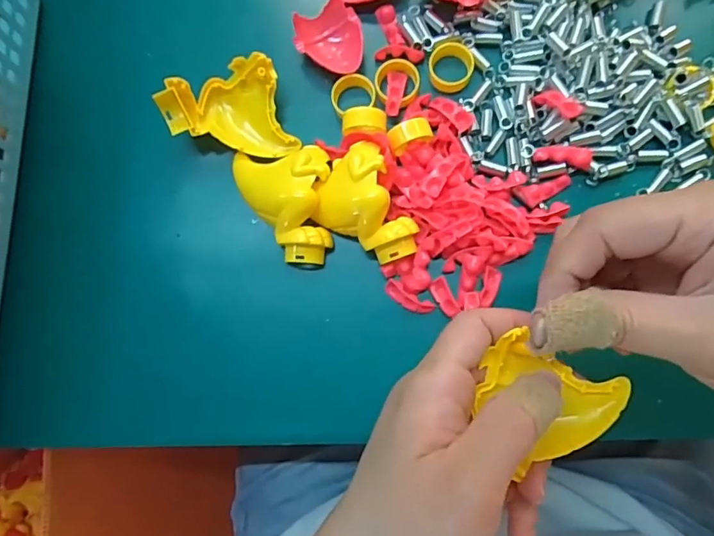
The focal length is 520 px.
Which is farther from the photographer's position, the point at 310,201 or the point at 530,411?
the point at 310,201

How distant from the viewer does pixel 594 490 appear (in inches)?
15.25

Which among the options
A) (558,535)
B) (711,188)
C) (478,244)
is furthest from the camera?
(558,535)

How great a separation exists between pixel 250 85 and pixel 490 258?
0.569 ft

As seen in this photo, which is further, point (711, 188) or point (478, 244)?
point (478, 244)

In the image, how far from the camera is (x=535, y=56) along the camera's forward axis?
297mm

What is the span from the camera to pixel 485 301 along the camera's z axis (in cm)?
28.2

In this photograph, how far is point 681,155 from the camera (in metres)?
0.29

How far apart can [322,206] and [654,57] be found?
7.99 inches

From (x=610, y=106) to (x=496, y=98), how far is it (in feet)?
0.20

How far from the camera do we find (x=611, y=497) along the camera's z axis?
385 millimetres

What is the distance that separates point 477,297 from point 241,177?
0.15 metres

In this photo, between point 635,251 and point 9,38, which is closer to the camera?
point 635,251

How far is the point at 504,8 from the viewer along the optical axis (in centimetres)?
30.1

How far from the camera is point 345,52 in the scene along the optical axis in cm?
30.3

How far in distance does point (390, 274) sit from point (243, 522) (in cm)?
30.6

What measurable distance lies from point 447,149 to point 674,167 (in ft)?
0.41

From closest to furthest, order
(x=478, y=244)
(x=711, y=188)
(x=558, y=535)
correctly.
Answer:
(x=711, y=188), (x=478, y=244), (x=558, y=535)

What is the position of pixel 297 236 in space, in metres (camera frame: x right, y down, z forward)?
(-0.033, -0.017, 0.285)

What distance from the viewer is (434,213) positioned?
0.936ft

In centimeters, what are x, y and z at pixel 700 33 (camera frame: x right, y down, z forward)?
(20.8, -14.2, 31.2)

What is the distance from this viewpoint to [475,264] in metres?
0.28

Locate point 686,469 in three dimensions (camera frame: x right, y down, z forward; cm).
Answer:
(27.2, 16.6, 42.7)
